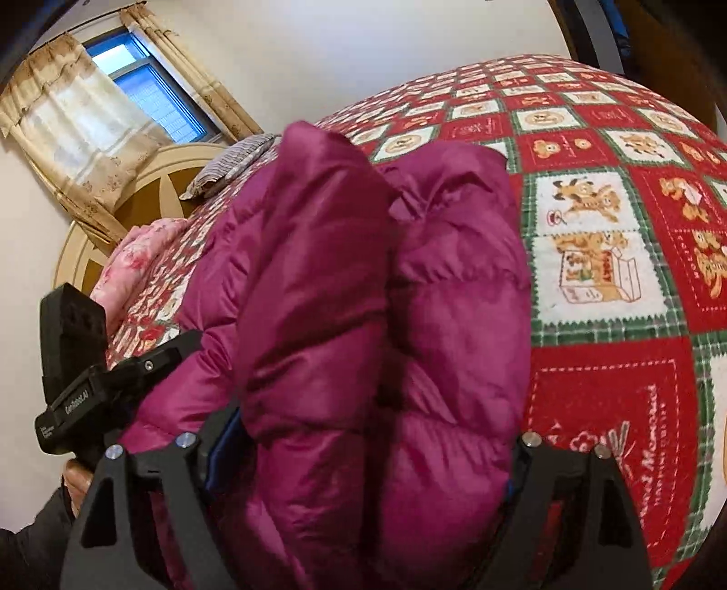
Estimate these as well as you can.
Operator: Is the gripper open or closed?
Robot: Open, with its jaws apart.
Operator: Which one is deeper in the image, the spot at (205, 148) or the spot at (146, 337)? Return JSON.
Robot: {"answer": "spot at (205, 148)"}
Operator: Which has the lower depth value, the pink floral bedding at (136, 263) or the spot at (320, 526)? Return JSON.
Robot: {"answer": "spot at (320, 526)"}
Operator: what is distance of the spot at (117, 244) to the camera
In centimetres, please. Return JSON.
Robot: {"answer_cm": 95.9}
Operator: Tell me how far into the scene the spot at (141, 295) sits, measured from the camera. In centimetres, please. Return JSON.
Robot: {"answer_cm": 70.1}
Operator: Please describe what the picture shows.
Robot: The picture shows a shiny magenta quilted item held up in front of a gripper, with a bed covered in a red, white and green patterned spread behind it and a curtained window in the background.
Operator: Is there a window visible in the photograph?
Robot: Yes, a window is visible in the upper left of the photograph.
